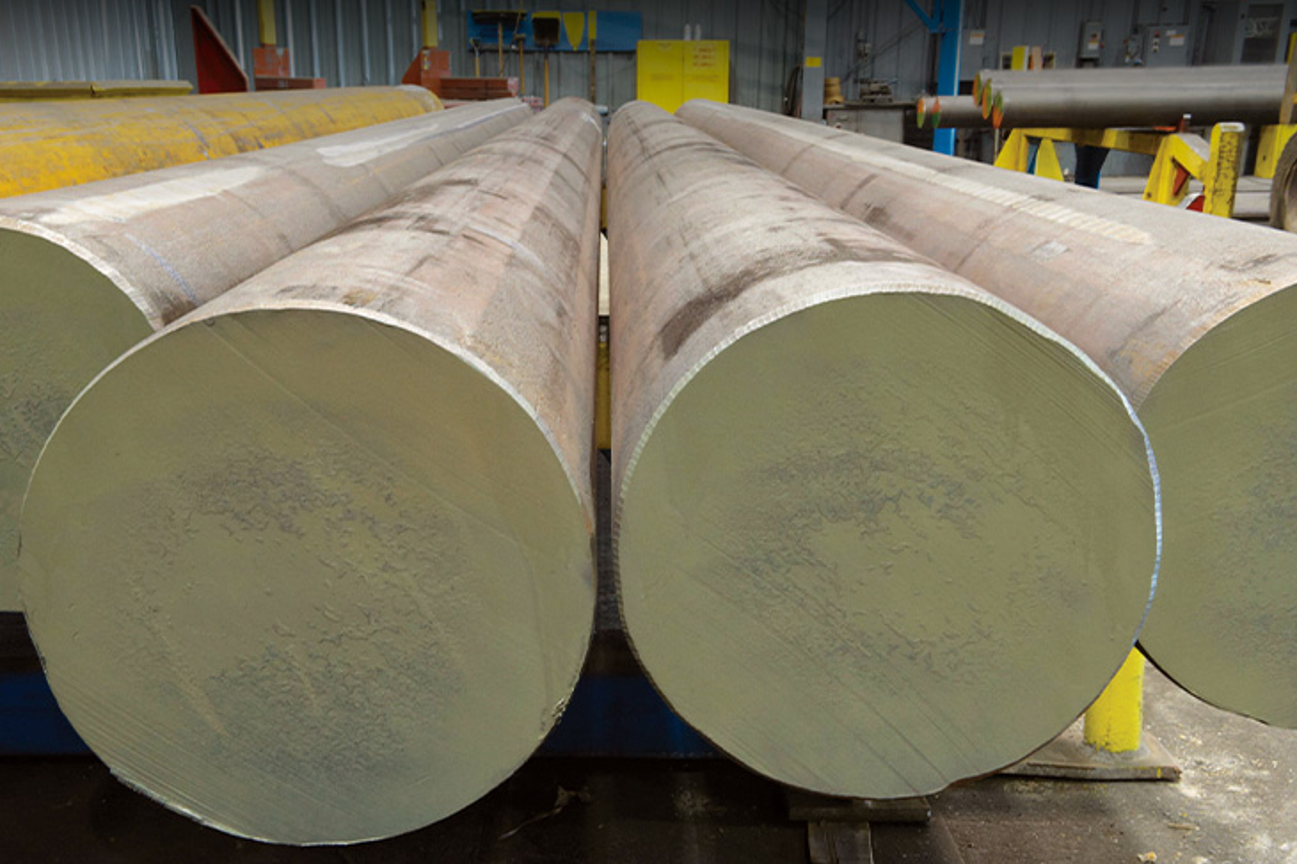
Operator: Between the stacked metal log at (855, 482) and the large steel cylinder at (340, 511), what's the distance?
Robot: 0.59 metres
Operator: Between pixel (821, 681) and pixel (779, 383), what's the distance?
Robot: 0.37 metres
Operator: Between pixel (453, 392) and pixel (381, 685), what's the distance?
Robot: 0.37 metres
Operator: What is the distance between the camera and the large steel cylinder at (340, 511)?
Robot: 1.37 metres
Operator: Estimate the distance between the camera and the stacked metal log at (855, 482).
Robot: 1.36 metres
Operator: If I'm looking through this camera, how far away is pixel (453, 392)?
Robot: 1.33 metres
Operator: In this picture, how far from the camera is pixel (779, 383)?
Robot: 1.33 metres
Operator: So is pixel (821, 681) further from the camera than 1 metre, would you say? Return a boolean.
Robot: true
